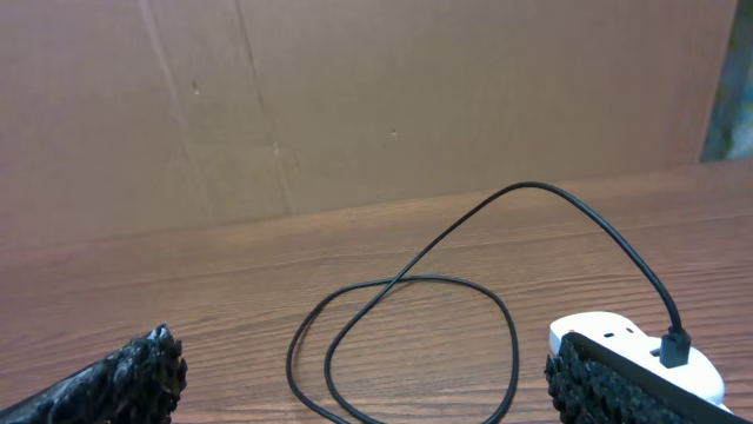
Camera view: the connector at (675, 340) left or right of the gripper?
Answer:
right
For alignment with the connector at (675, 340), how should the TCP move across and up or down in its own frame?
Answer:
17.1 cm to the right, 8.5 cm down
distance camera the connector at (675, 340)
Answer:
21.5 cm
